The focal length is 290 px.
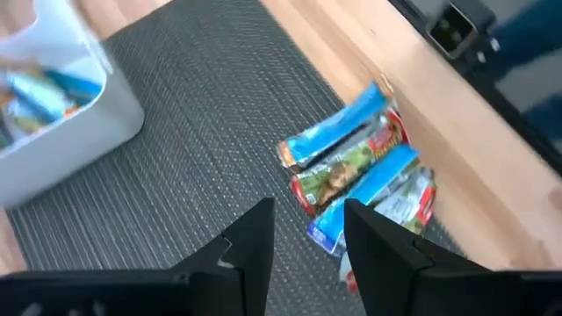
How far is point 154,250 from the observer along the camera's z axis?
0.909ft

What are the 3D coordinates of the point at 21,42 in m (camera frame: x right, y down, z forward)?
(-0.266, -0.120, 0.287)

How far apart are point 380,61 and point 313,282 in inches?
9.68

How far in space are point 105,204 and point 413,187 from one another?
303mm

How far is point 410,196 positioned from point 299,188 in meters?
0.100

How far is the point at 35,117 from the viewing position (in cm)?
28.4

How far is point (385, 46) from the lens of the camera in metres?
0.323

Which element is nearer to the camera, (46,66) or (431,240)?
(431,240)

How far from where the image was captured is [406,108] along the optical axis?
30.3 cm

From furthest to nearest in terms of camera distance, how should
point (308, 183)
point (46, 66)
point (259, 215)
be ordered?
1. point (46, 66)
2. point (308, 183)
3. point (259, 215)

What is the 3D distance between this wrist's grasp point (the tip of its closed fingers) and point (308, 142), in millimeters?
164

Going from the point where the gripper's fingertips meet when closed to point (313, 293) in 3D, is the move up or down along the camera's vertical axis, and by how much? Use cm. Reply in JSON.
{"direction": "down", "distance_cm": 10.3}

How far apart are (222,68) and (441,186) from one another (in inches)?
10.44

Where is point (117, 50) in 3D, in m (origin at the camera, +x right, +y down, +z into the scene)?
(-0.200, -0.132, 0.338)

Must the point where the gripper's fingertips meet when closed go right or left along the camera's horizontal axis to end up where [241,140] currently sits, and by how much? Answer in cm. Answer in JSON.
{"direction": "left", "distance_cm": 5.4}

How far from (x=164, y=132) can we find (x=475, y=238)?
331 mm

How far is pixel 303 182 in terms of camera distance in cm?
26.8

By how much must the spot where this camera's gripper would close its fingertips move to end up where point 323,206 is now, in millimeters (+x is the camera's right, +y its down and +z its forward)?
(28, 25, 161)

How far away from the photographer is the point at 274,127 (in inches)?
11.97

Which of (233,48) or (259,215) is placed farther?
(233,48)

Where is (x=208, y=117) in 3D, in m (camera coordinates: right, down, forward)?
(-0.082, -0.048, 0.311)

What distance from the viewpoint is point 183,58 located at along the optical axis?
33.1cm

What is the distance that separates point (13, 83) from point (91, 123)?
111 millimetres

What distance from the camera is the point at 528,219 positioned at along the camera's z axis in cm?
26.9

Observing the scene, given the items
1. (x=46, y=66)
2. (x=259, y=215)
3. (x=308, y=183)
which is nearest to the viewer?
(x=259, y=215)

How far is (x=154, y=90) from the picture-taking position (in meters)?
0.322

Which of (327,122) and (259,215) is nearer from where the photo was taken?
(259,215)
